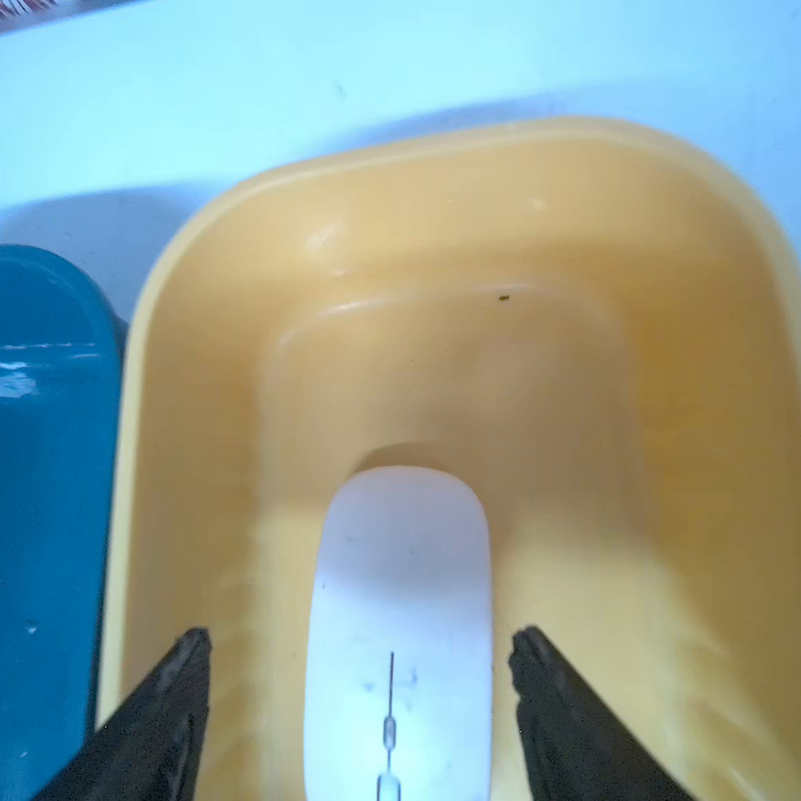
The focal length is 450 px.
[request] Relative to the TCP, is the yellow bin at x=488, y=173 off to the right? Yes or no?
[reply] yes
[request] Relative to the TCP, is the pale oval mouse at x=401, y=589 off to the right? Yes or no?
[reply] yes
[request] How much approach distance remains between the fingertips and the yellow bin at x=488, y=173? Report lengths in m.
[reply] About 0.076 metres.
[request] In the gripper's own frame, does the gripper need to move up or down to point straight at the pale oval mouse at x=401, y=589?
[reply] Down.
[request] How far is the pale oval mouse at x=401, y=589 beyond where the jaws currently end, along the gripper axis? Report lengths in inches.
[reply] 1.3 inches forward.
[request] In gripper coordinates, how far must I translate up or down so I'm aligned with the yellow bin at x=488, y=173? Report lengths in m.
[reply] 0.083 metres up.
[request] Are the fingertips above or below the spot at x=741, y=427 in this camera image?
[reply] Below.
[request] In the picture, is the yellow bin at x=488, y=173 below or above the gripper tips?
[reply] Above.
